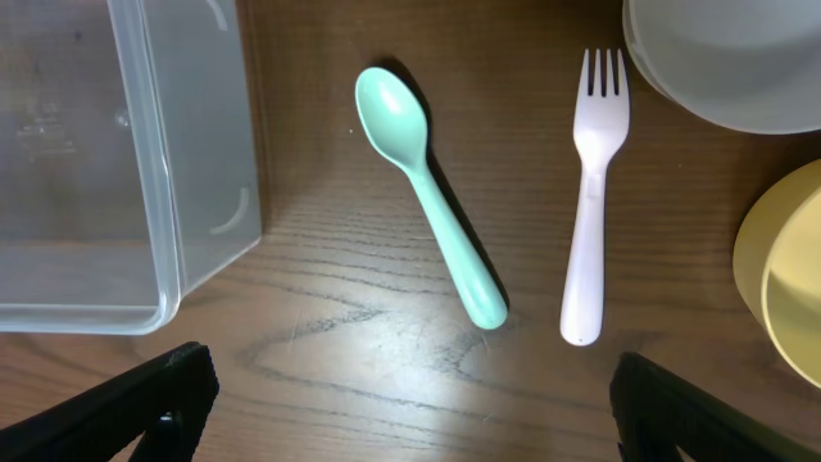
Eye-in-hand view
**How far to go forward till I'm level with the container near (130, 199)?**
0.180 meters

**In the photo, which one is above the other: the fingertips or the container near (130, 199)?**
the container near (130, 199)

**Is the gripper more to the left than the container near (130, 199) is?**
no

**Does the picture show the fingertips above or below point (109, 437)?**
above

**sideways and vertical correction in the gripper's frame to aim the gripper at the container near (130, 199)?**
left 0.181 meters and down 0.023 meters

